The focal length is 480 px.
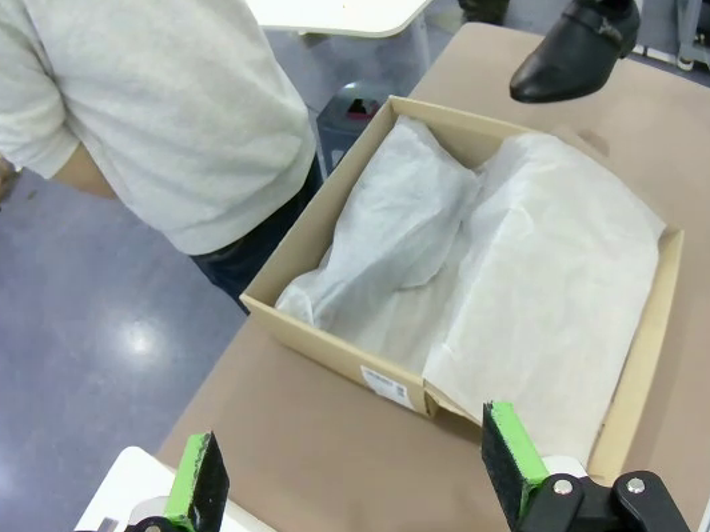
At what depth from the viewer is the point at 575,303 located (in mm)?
467

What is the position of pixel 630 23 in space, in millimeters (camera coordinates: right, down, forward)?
(371, -326, 520)

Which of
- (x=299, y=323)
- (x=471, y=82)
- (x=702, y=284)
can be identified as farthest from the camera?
(x=471, y=82)

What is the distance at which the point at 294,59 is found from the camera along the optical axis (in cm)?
250.7

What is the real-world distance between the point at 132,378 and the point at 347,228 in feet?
4.96

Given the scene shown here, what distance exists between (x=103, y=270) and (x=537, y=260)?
2056mm

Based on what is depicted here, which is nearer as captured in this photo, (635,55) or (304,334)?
(304,334)

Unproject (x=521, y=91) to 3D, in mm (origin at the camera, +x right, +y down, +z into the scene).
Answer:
(201, -210, 536)

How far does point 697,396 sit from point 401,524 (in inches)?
14.20

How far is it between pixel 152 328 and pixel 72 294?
0.56m

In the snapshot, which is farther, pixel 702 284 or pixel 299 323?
pixel 702 284

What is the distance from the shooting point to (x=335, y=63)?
239.4 cm

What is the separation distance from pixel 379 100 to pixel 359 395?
3.931 feet

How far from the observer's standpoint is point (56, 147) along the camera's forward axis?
50.9 cm

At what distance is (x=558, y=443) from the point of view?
42.5 centimetres

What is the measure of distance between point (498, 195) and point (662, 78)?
20.54 inches

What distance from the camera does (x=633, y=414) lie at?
422 millimetres

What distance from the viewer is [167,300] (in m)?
1.86

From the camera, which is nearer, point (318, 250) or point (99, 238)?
point (318, 250)

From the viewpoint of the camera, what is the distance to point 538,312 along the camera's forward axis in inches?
17.69

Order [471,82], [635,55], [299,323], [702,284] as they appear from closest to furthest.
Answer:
[299,323] → [702,284] → [471,82] → [635,55]

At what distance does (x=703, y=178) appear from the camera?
58.4 centimetres

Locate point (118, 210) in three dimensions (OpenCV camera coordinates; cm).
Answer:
(-118.2, -28.3, 221.8)
